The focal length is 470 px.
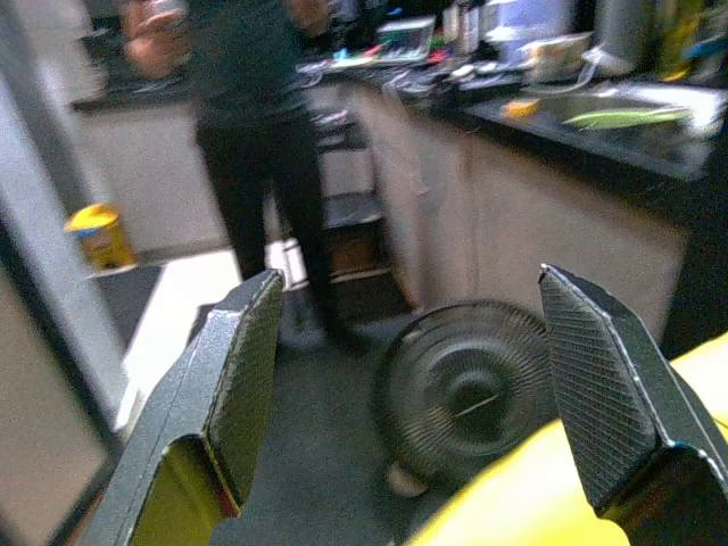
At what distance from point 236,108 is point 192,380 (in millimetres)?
1111

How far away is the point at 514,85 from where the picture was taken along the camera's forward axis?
37.41 inches

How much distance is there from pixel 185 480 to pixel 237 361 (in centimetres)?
1.9

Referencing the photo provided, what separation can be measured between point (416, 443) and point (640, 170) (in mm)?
468

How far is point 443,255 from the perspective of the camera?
3.940ft

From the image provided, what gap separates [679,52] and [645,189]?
1.988 ft

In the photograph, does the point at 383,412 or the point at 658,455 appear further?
the point at 383,412

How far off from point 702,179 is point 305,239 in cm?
101.5

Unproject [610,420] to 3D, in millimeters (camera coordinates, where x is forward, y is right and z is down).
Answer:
(76, 41, 24)

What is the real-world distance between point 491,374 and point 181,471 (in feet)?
2.137

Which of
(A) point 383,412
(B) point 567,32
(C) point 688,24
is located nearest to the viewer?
(A) point 383,412

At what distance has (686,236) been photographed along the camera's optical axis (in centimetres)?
46.0

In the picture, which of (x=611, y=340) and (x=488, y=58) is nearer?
(x=611, y=340)

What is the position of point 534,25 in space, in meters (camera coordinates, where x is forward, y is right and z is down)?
(1.205, 0.452, -0.653)

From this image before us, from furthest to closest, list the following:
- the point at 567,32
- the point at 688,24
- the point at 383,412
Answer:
the point at 567,32 > the point at 688,24 > the point at 383,412

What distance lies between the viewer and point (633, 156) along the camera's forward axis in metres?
0.523

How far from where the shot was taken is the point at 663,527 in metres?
0.068

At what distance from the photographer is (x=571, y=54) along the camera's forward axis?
1111 mm

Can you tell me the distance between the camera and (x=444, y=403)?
68.2 centimetres

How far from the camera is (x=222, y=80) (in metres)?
1.038

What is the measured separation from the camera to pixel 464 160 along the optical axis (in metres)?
0.968

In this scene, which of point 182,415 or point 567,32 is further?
point 567,32

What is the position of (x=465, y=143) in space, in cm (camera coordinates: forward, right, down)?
(94.5, 21.1, -26.5)
